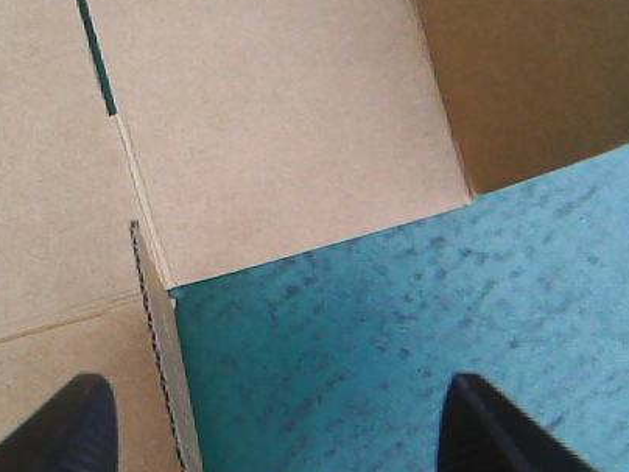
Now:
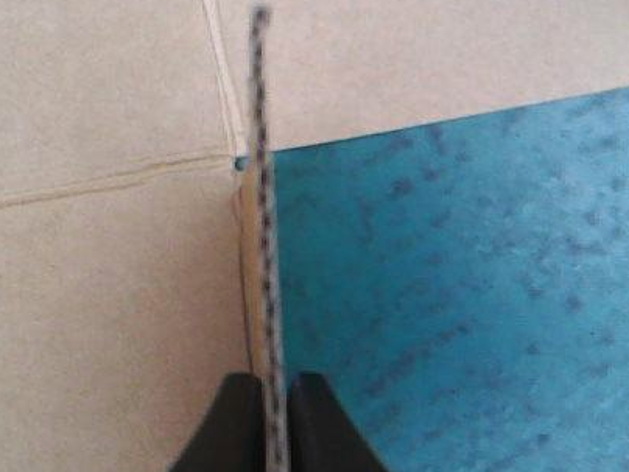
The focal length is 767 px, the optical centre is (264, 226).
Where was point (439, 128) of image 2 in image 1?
[310, 252]
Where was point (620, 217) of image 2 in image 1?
[424, 296]
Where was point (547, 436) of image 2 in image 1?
[401, 443]
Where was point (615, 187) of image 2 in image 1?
[418, 278]
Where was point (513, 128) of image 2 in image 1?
[354, 248]
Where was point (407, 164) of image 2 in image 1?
[294, 275]
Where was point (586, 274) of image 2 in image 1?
[409, 334]
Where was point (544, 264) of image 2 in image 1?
[384, 330]
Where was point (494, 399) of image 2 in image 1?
[365, 421]
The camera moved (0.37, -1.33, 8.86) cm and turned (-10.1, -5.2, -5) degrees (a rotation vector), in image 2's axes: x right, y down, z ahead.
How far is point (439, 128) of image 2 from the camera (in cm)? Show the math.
In image 1: (310, 252)
Lens distortion: small
Corrected for the turn = (310, 252) rotated by (10.1, 5.2, 5) degrees = (385, 123)
Disparity in x = 385 - 439 = -54 px
Pixels from centre = 385 - 264 = 121 px
Depth = (focal length * move right - pixels from centre * move ahead) / disparity = (767 * 0.37 - 121 * 8.86) / (-54) = (283.79 - 1072.06) / (-54) = -788.27 / (-54) = 14.6 cm
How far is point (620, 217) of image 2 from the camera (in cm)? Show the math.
In image 1: (424, 296)
Lens distortion: small
Corrected for the turn = (424, 296) rotated by (10.1, 5.2, 5) degrees = (497, 178)
Disparity in x = 497 - 620 = -123 px
Pixels from centre = 497 - 264 = 233 px
Depth = (focal length * move right - pixels from centre * move ahead) / disparity = (767 * 0.37 - 233 * 8.86) / (-123) = (283.79 - 2064.38) / (-123) = -1780.59 / (-123) = 14.5 cm
